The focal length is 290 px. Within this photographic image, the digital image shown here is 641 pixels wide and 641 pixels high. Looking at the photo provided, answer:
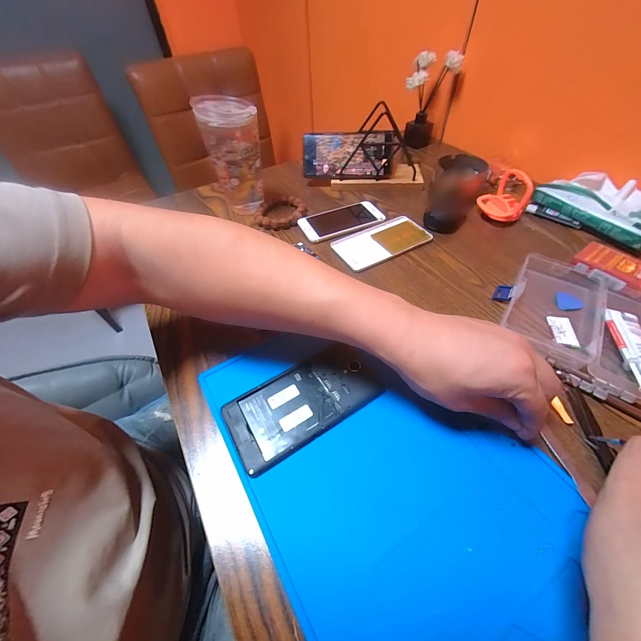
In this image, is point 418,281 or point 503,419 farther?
point 418,281

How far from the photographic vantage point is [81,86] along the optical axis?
1.04m

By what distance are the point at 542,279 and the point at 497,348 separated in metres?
0.26

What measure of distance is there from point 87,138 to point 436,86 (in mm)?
1273

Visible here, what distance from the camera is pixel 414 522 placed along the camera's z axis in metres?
0.23

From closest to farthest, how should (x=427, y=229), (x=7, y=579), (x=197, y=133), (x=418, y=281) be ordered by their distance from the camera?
(x=7, y=579)
(x=418, y=281)
(x=427, y=229)
(x=197, y=133)

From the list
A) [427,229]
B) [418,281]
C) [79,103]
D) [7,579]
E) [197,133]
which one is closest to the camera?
[7,579]

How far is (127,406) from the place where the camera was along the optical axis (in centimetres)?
54.5

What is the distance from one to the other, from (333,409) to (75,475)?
0.23m

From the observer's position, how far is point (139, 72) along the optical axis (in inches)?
32.60

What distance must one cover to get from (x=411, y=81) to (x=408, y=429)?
27.15 inches

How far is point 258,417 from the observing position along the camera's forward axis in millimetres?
276

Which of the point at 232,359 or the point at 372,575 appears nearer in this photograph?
the point at 372,575

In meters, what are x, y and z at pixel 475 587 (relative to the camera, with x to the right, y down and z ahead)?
(0.107, 0.185, 0.202)

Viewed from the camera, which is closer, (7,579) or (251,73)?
(7,579)

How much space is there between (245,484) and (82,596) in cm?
15.1

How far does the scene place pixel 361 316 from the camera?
8.74 inches

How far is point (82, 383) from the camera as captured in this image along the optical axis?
0.53 m

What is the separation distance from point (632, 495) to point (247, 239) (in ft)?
0.92

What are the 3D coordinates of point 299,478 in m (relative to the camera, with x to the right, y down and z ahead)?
(-0.018, 0.135, 0.249)

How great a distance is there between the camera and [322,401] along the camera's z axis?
0.28 m

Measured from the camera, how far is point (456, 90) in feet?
1.98

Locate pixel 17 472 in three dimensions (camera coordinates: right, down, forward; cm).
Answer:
(-22.8, 11.4, 21.9)
